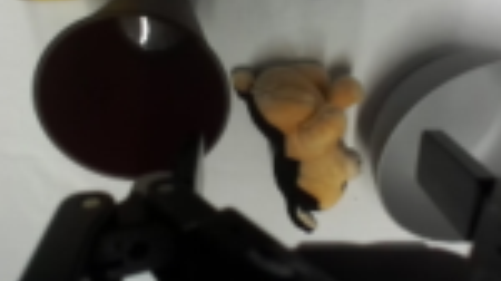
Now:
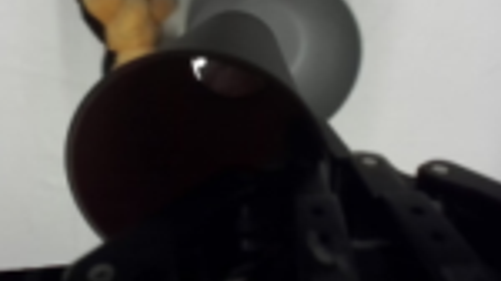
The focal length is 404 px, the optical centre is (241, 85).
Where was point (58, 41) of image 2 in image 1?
hidden
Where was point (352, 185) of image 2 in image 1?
on the gripper
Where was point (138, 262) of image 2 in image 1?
on the gripper
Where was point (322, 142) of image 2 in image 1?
on the gripper
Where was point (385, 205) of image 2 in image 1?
on the gripper
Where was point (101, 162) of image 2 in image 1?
on the gripper
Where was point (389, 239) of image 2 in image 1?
on the gripper
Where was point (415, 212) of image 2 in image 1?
on the gripper
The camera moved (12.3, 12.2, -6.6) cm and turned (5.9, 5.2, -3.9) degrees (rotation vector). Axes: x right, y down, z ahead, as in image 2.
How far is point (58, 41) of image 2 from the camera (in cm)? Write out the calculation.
In image 1: hidden, so can't triangulate
Estimated depth ≈ 41.1 cm
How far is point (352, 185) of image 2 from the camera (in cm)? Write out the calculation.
In image 1: it moves with the camera, so can't triangulate
Estimated depth ≈ 11.2 cm
